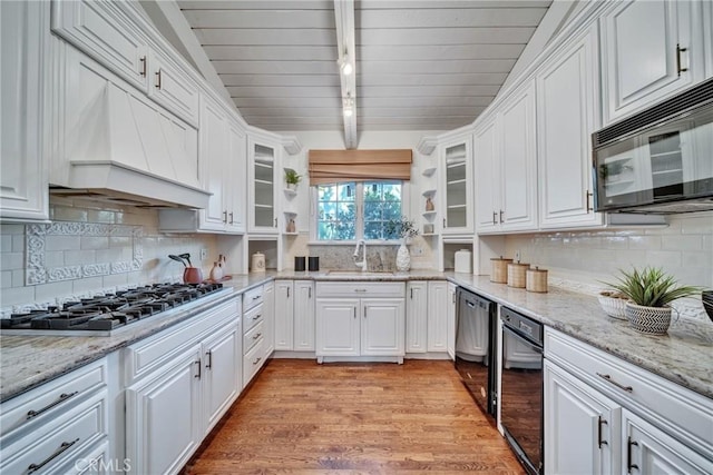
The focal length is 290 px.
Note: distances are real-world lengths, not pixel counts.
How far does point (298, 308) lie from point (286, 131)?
2.32 metres

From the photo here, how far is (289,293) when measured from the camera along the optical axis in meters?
3.02

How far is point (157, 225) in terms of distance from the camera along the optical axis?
222cm

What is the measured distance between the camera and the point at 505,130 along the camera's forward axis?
8.16 feet

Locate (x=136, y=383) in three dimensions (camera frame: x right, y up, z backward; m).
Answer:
(-0.90, -0.59, -1.17)

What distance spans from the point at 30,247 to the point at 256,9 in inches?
93.1

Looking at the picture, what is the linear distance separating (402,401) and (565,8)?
339 centimetres

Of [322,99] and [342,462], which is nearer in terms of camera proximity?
[342,462]

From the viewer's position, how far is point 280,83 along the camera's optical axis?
310 cm

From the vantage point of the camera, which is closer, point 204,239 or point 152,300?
point 152,300

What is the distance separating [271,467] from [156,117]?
2.19 metres

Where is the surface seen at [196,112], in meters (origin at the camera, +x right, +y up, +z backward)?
(-1.25, 0.98, -2.26)

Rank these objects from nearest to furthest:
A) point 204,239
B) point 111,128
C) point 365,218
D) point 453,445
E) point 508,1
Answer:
point 111,128
point 453,445
point 508,1
point 204,239
point 365,218

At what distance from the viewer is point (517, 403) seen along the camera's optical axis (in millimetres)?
1672

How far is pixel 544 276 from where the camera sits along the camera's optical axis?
6.83 ft

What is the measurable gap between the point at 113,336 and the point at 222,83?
2.90 metres

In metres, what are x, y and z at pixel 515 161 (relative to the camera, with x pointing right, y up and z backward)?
(1.29, 0.61, -2.33)

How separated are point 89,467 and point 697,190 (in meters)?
2.23

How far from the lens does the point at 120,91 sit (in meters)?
1.53

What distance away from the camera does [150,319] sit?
4.37 ft

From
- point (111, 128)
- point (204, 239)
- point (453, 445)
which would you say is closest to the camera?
point (111, 128)

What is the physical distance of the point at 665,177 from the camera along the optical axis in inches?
41.7

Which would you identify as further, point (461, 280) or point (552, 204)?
point (461, 280)
